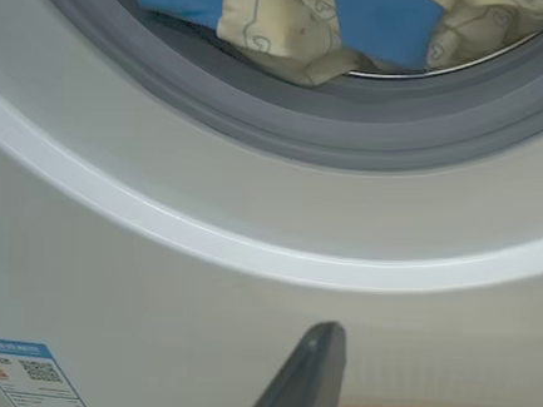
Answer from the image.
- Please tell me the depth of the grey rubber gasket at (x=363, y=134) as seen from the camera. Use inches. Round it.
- The depth is 13 inches.
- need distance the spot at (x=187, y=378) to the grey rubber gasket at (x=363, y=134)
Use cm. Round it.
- Just about 24 centimetres.
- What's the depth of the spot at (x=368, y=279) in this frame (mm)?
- About 370 millimetres from the camera.
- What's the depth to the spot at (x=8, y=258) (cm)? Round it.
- Roughly 42 centimetres.
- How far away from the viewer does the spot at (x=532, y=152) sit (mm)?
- 303 millimetres, roughly.
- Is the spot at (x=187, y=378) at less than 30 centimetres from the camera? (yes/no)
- no
